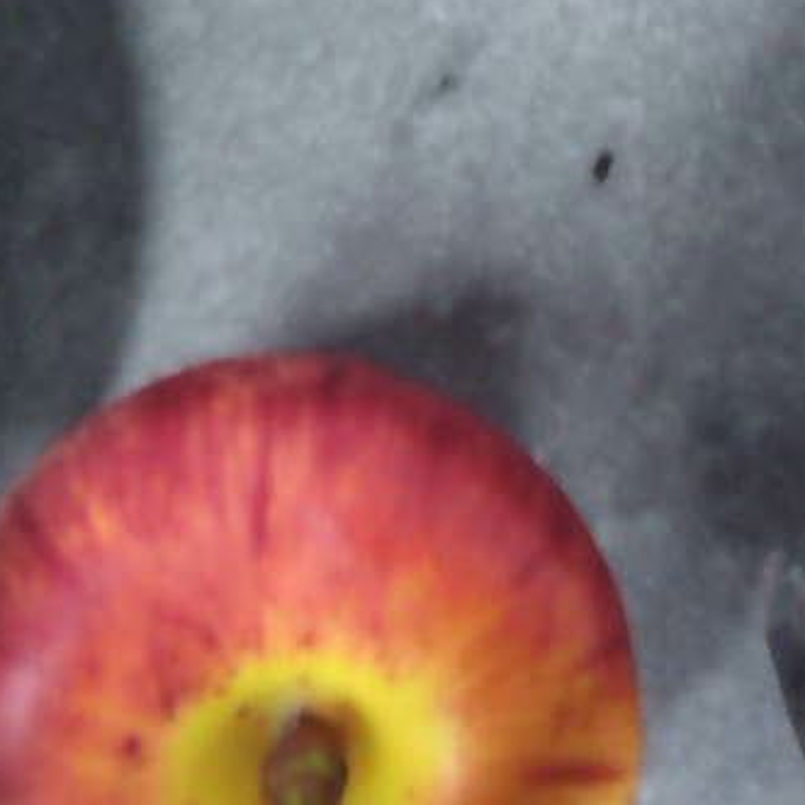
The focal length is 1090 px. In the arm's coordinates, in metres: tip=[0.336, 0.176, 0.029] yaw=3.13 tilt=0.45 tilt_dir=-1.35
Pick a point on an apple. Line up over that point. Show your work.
Apple: at (280, 645)
Spot straight below the gripper: (392, 585)
Gap right in the picture ≈ -0.005 m
Gap up in the picture ≈ 0.001 m
Picture right, in the arm's axes = (cos(yaw), sin(yaw)) = (cos(3.13), sin(3.13)) = (-1.000, 0.012)
Picture up, in the arm's axes = (-sin(yaw), cos(yaw)) = (-0.012, -1.000)
Move = gap right * picture right + gap up * picture up = -0.005 * (-1.000, 0.012) + 0.001 * (-0.012, -1.000) = (0.005, -0.001) m
New position = tip + move = (0.336, 0.176) + (0.005, -0.001) = (0.341, 0.175) m
Length of the move = sqrt(0.005^2 + (-0.001)^2) = 0.005 m
Lined up before moving (within 0.02 m)? 0.005 < 0.02, so yes
